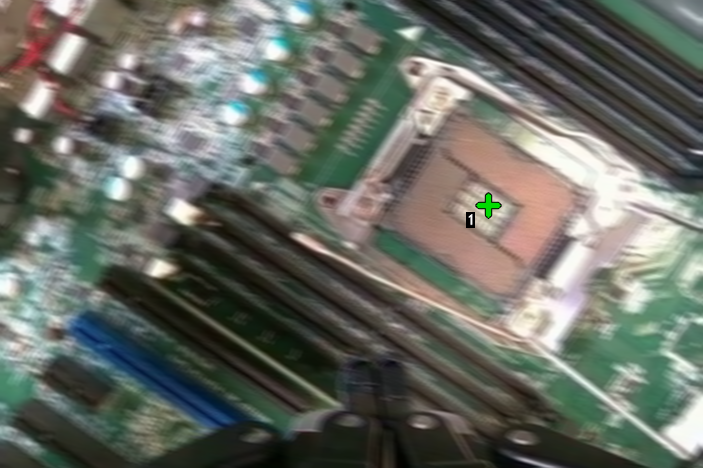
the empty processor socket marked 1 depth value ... 21 cm
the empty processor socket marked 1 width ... 6 cm
